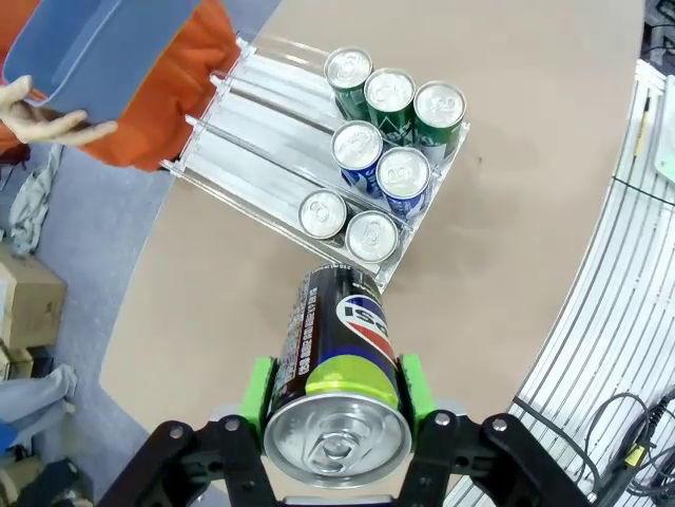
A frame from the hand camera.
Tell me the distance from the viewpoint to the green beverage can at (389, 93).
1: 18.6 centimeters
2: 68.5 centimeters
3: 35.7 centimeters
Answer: 3
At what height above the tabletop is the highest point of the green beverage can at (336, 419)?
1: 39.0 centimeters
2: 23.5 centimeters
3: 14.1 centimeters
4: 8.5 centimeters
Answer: 1
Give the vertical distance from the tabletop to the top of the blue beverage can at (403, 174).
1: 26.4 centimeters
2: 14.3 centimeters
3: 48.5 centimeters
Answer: 2
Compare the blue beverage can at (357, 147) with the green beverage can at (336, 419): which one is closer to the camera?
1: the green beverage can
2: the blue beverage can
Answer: 1
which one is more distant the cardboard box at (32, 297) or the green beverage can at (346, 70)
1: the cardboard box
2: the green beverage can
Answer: 1
